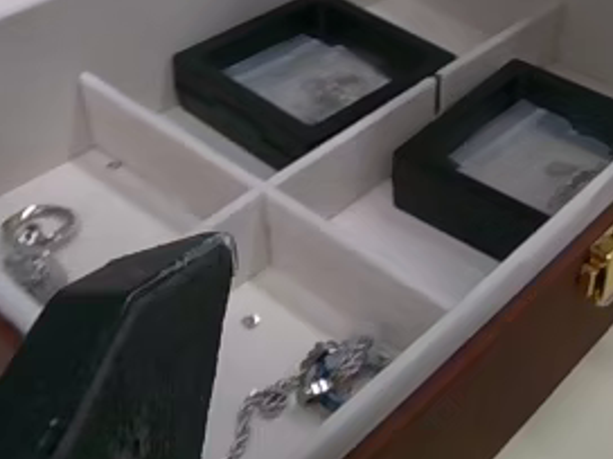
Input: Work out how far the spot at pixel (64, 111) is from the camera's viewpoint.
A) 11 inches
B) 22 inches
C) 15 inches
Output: A)
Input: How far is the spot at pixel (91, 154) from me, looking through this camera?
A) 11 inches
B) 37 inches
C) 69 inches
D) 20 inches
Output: A)
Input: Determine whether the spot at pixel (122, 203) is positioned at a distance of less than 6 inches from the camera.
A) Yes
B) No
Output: B)
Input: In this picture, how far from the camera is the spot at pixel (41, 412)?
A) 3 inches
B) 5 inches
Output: A)
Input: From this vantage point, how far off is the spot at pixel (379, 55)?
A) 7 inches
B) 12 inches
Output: B)
